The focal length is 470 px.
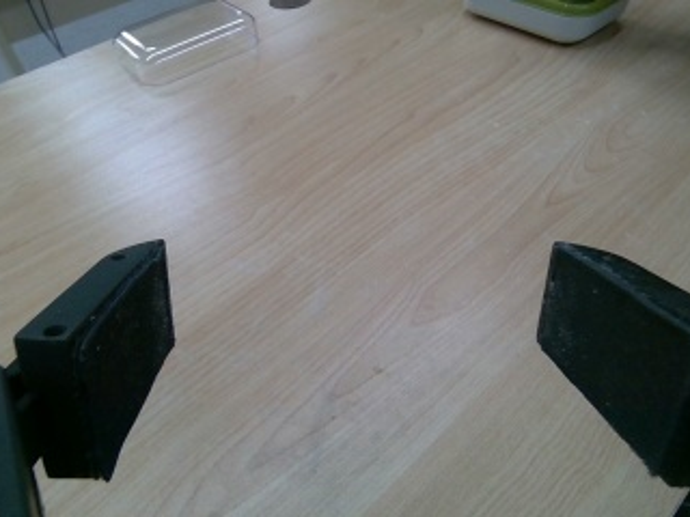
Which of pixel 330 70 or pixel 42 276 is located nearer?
pixel 42 276

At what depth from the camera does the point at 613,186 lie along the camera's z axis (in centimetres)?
31.6

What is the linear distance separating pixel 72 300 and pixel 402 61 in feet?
1.334

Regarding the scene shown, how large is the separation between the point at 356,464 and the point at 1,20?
1355 mm

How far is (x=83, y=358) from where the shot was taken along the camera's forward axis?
64 mm

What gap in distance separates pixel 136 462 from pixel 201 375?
0.049 metres

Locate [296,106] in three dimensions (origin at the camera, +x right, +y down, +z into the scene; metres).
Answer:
(-0.041, -0.126, 0.386)

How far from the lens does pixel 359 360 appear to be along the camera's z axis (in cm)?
24.0

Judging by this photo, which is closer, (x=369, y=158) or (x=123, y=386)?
(x=123, y=386)

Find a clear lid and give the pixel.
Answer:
(188, 39)

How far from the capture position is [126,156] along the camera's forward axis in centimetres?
35.3

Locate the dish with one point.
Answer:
(546, 14)

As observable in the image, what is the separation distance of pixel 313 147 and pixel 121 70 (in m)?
0.234

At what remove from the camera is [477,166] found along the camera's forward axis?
1.091 ft

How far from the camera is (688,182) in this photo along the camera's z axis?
12.45 inches

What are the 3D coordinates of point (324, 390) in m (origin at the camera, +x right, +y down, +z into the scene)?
(-0.010, 0.065, 0.230)

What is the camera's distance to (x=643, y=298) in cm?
7.9

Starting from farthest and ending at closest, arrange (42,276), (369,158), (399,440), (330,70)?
(330,70) > (369,158) > (42,276) > (399,440)

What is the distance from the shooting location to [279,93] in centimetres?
39.8
